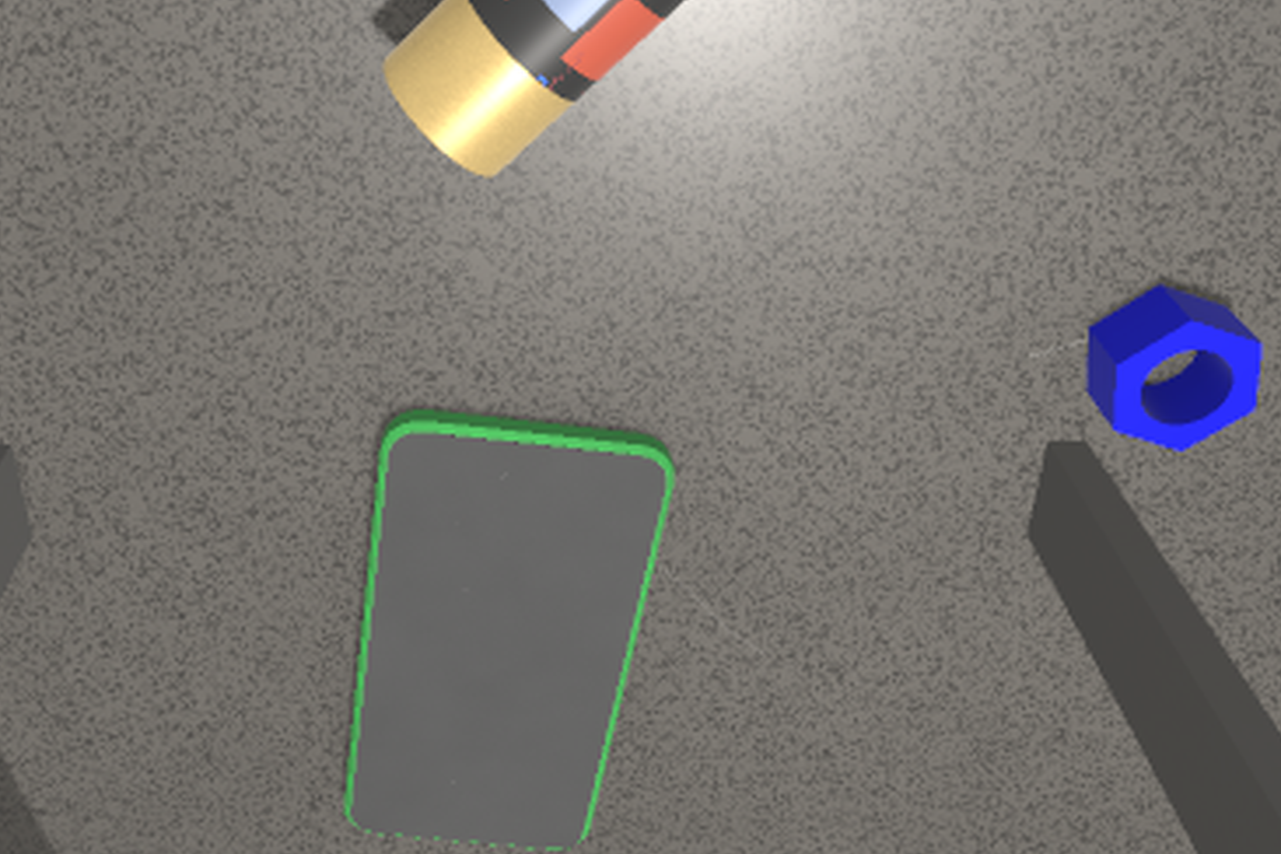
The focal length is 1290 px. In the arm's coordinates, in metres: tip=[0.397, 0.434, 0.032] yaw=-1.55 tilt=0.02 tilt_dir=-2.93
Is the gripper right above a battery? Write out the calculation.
Battery: at (547, 12)
Spot straight below the gripper: (521, 67)
Gap right in the image ≈ 0.005 m
Gap up in the image ≈ 0.011 m
Image right, in the arm's axes = (cos(yaw), sin(yaw)) = (cos(-1.55), sin(-1.55)) = (0.021, -1.000)
Image up, in the arm's axes = (-sin(yaw), cos(yaw)) = (1.000, 0.021)
Move = gap right · image right + gap up · image up = 0.005 · (0.021, -1.000) + 0.011 · (1.000, 0.021) = (0.011, -0.005) m
Goal = tip + move = (0.397, 0.434) + (0.011, -0.005) = (0.408, 0.429) m
Distance to move = √(0.011² + (-0.005)²) = 0.012 m
Lined up (within 0.02 m)? 0.012 < 0.02, so yes
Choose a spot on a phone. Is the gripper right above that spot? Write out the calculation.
Phone: at (498, 624)
Spot straight below the gripper: (521, 67)
Gap right in the image ≈ -0.007 m
Gap up in the image ≈ -0.166 m
Image right, in the arm's axes = (cos(yaw), sin(yaw)) = (cos(-1.55), sin(-1.55)) = (0.021, -1.000)
Image up, in the arm's axes = (-sin(yaw), cos(yaw)) = (1.000, 0.021)
Move = gap right · image right + gap up · image up = -0.007 · (0.021, -1.000) + (-0.166) · (1.000, 0.021) = (-0.166, 0.004) m
Goal = tip + move = (0.397, 0.434) + (-0.166, 0.004) = (0.231, 0.438) m
Distance to move = √((-0.166)² + 0.004²) = 0.166 m
Lined up (within 0.02 m)? 0.166 ≥ 0.02, so no
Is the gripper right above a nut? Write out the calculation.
Nut: at (1184, 393)
Spot straight below the gripper: (521, 67)
Gap right in the image ≈ 0.159 m
Gap up in the image ≈ -0.093 m
Image right, in the arm's axes = (cos(yaw), sin(yaw)) = (cos(-1.55), sin(-1.55)) = (0.021, -1.000)
Image up, in the arm's axes = (-sin(yaw), cos(yaw)) = (1.000, 0.021)
Move = gap right · image right + gap up · image up = 0.159 · (0.021, -1.000) + (-0.093) · (1.000, 0.021) = (-0.090, -0.161) m
Goal = tip + move = (0.397, 0.434) + (-0.090, -0.161) = (0.307, 0.273) m
Distance to move = √((-0.090)² + (-0.161)²) = 0.184 m
Lined up (within 0.02 m)? 0.184 ≥ 0.02, so no
